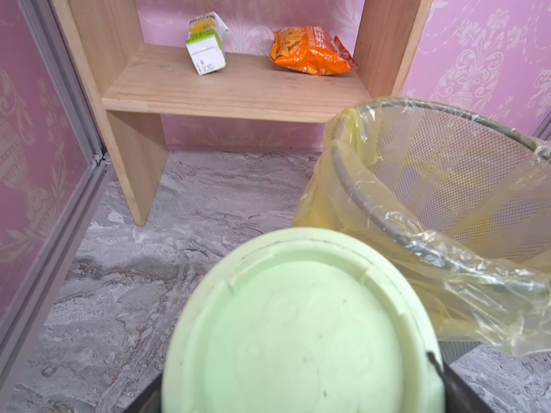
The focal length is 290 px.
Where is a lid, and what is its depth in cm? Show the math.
Pixel: (302, 382)
Endpoints: (169, 349), (438, 349)
Apparent span = 438 - 169 = 269 px
Physical span ~ 7.5 cm
Depth = focal length * physical span / apparent span = 290 * 7.5 / 269 = 8.1 cm
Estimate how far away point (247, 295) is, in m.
0.088
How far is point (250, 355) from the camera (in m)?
0.079
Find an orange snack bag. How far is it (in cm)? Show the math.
Pixel: (305, 50)
Endpoints: (313, 26), (313, 74)
Apparent span = 74 - 26 = 48 px
Physical span ~ 7.9 cm
Depth = focal length * physical span / apparent span = 290 * 7.9 / 48 = 47.7 cm
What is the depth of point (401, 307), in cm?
8.4
